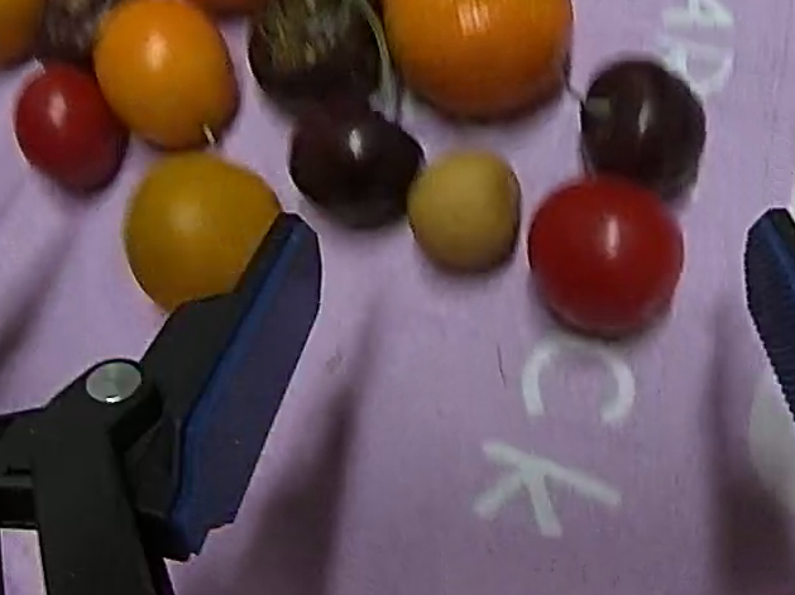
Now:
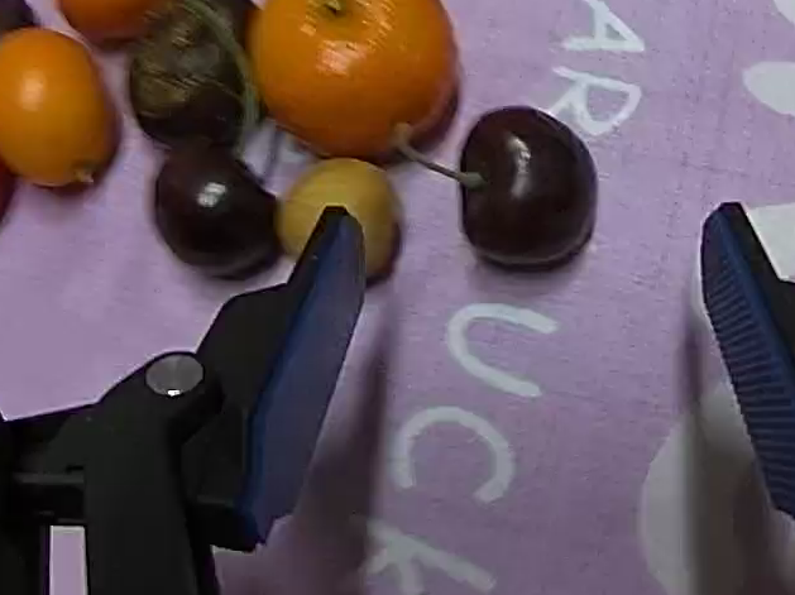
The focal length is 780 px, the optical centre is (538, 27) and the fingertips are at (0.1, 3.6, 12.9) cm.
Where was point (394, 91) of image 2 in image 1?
[524, 51]
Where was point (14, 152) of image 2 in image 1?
[137, 111]
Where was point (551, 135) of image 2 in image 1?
[668, 87]
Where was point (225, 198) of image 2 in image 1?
[368, 147]
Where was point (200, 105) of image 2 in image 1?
[331, 64]
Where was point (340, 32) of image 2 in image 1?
out of view
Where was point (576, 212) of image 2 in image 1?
[690, 155]
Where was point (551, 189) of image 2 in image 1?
[668, 132]
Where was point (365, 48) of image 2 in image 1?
[500, 10]
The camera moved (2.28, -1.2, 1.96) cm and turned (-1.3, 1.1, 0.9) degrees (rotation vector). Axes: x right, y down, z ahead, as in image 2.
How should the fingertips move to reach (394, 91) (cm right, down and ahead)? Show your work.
In image 1: (524, 51)
Lens distortion: small
Corrected for the turn = (524, 51) rotated by (1.3, -1.1, -0.9) degrees = (509, 34)
Parallax in x = 509 − 394 = 115 px
Pixels from centre = 509 − 538 = -29 px
Depth = (focal length × move right − pixels from centre × move ahead) / parallax = (780 × 2.28 − (-29) × 1.96) / 115 = (1778.4 − (-56.84)) / 115 = 1835.24 / 115 = 16.0 cm
Right of the camera = (x − centre x) × depth / focal length = (394 − 538) × 16.0 / 780 = -3.0 cm
Down from the camera = (y − centre y) × depth / focal length = (91 − 27) × 16.0 / 780 = 1.3 cm
From the fingertips = (right, down, depth) − fingertips = (-3.0, 1.3, 16.0) − (0.1, 3.6, 12.9) = (-3.1, -2.3, 3.1) cm
Is that point where the fingertips would close? no
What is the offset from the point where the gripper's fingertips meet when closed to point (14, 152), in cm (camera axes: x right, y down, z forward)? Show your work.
In image 1: (137, 111)
Lens distortion: too large to triangulate
Estimated depth ≈ 15.3 cm
Right of the camera ≈ -12.5 cm
Down from the camera ≈ 3.0 cm
From the fingertips = (right, down, depth) − fingertips = (-12.5, 3.0, 15.3) − (0.1, 3.6, 12.9) = (-12.6, -0.6, 2.4) cm
Is that point where the fingertips would close? no
